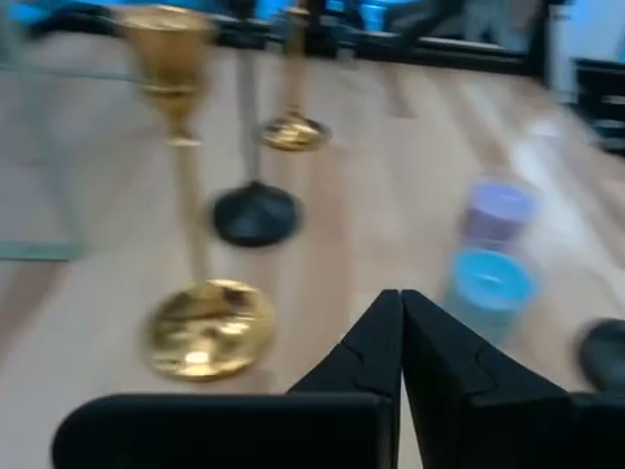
Query: From the camera's perspective, does the gold holder at (208, 331) sit right or left of the hand?
Result: left
Query: To line up with the gripper, should the black stemmed holder at (254, 214) travel right or left across the picture?
Result: right
Query: On screen, is the gold holder at (208, 331) positioned down or up compared with the black stemmed holder at (254, 214)?
Result: down
